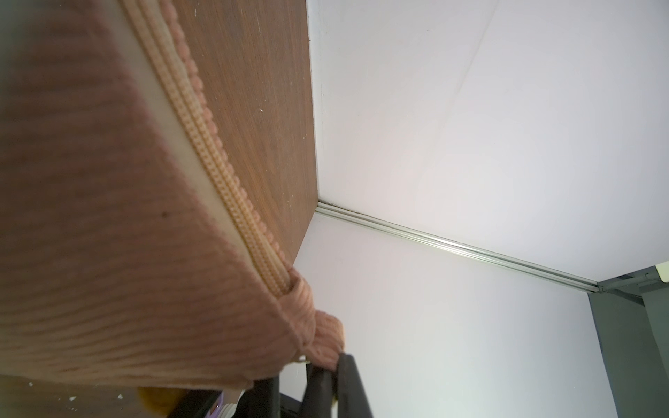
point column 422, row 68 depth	42.2 cm.
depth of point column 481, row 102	43.4 cm.
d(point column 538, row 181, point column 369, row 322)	52.1 cm.
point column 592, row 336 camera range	66.8 cm.
